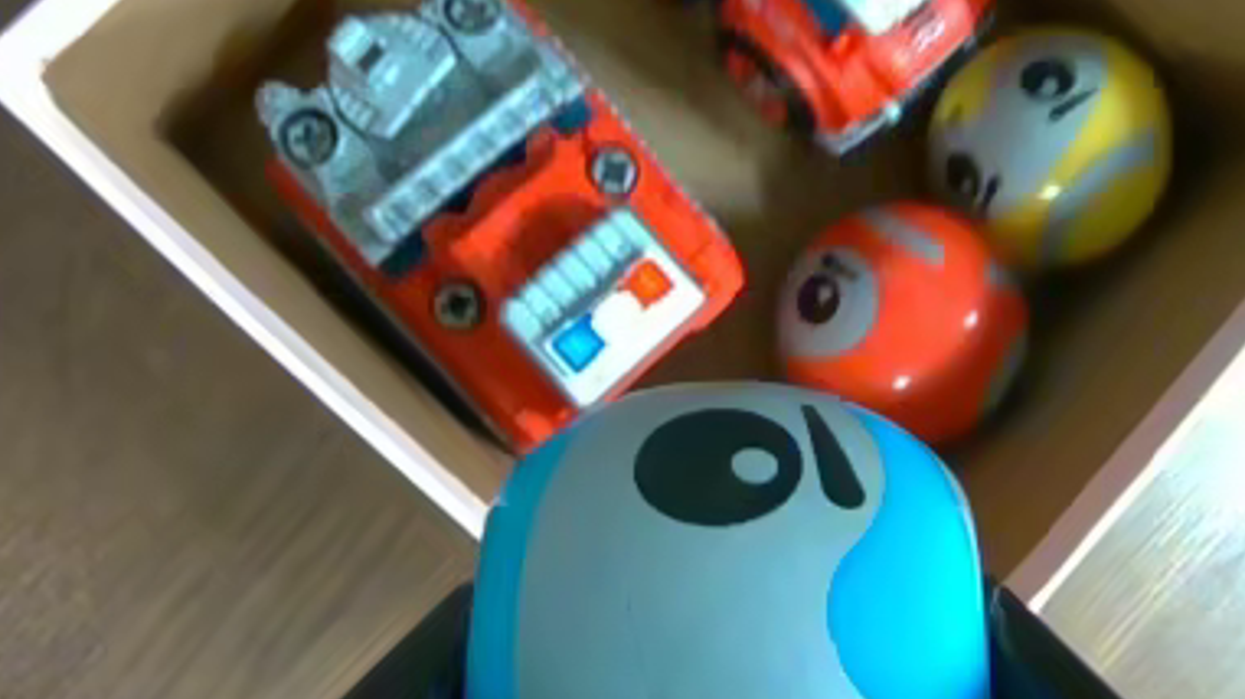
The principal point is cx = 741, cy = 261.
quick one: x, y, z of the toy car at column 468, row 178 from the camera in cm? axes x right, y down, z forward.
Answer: (-5.3, -1.6, 20.7)
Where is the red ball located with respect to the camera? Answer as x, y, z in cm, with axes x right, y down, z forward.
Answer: (3.6, 0.9, 23.9)
